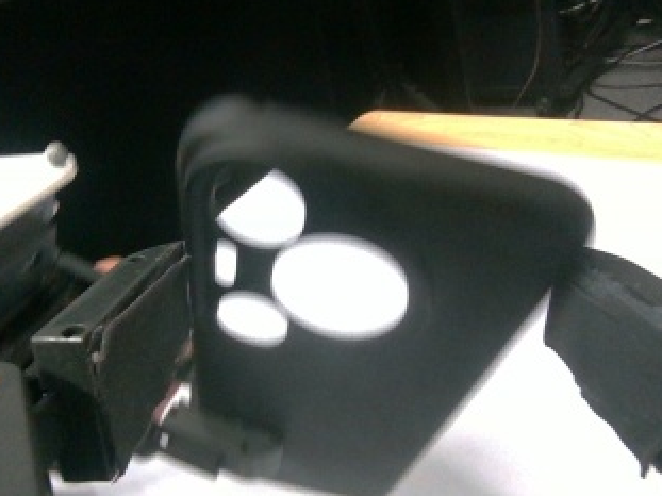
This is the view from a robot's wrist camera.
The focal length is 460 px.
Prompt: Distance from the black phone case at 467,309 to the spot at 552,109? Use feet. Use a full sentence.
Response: The straight-line distance between the spot at 552,109 and the black phone case at 467,309 is 5.6 ft.

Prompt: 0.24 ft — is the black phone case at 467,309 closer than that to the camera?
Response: No

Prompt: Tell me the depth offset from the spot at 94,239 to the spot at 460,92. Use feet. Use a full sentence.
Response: Behind the spot at 94,239, at a greater camera distance, sits the spot at 460,92, by 1.9 ft.

